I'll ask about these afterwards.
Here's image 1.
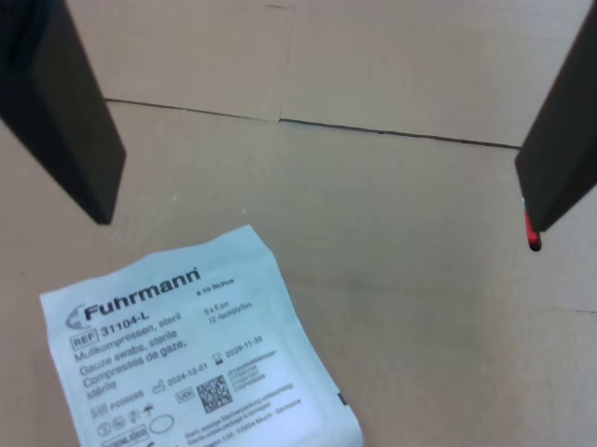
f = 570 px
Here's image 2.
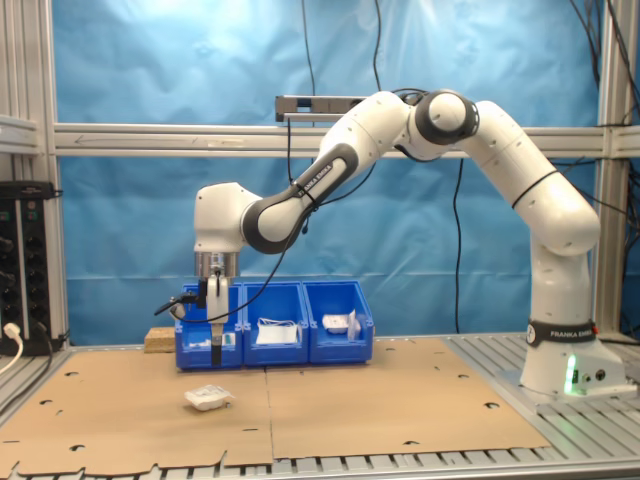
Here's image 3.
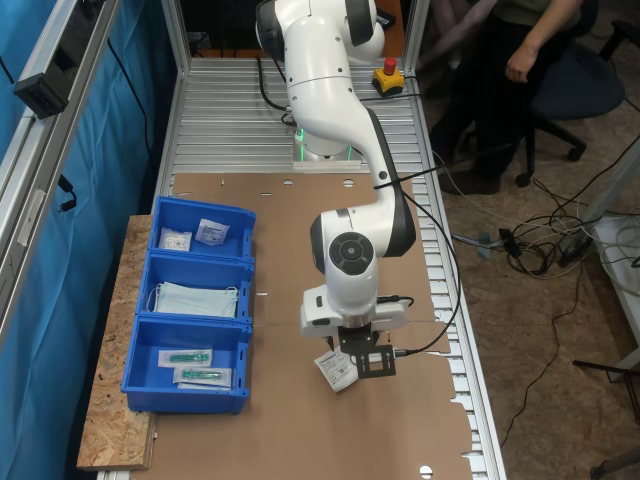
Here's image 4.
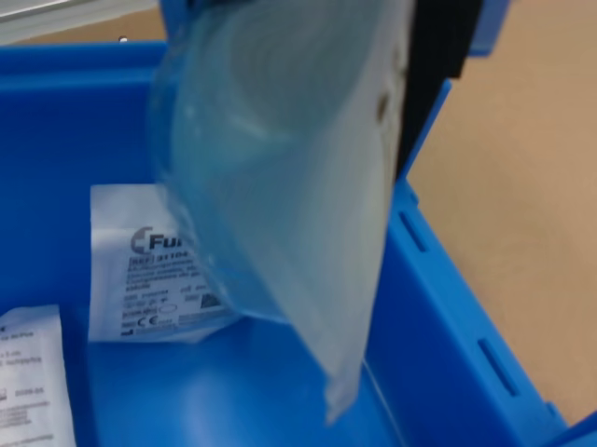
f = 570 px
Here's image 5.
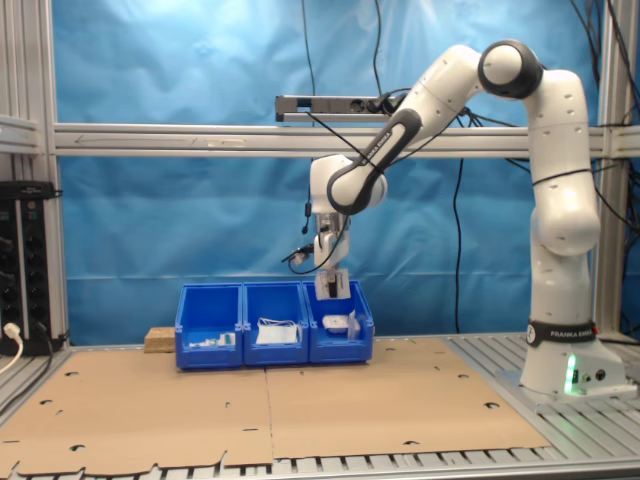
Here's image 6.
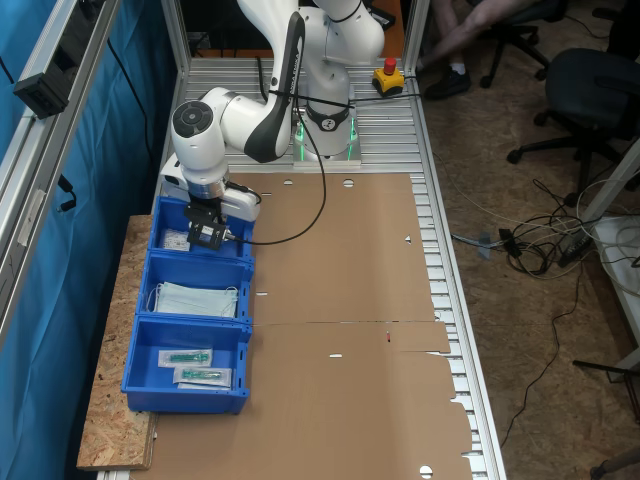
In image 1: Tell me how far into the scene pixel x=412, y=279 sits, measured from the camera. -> About 8.7 inches.
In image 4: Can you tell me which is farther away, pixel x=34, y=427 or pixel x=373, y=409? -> That's pixel x=373, y=409.
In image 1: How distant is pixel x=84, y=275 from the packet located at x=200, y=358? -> Straight line: 2.6 inches.
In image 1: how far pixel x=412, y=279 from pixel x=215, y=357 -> Roughly 3.4 inches.
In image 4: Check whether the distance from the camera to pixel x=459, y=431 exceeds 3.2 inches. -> yes
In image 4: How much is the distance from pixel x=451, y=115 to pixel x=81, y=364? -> Looks like 9.6 inches.
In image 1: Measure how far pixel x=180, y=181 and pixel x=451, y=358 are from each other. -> approx 4.9 inches
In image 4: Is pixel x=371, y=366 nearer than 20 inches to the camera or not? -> yes
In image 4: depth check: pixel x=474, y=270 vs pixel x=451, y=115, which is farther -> It's pixel x=451, y=115.
